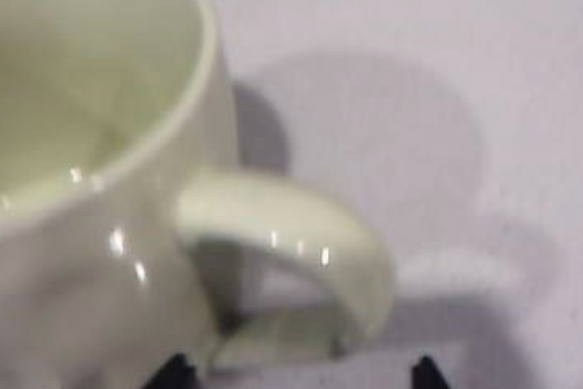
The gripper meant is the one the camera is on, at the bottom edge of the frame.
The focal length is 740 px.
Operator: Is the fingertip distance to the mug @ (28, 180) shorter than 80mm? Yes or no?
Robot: no
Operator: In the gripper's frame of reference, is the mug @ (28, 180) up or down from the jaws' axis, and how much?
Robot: 47mm down
